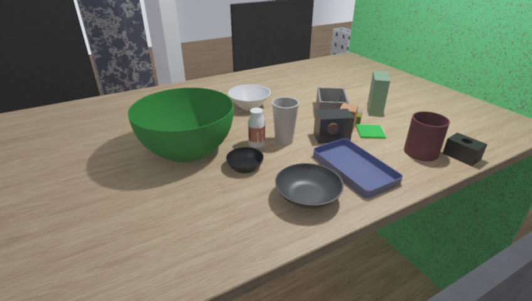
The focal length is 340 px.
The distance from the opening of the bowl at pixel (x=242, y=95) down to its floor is 4.4 centimeters.
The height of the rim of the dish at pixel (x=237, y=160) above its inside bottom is 2.2 centimeters.
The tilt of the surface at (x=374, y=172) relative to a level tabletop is 0 deg.
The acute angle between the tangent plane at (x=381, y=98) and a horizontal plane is 90 deg.
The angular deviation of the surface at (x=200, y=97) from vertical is 7 deg.
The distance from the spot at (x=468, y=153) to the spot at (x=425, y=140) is 10.8 centimeters.
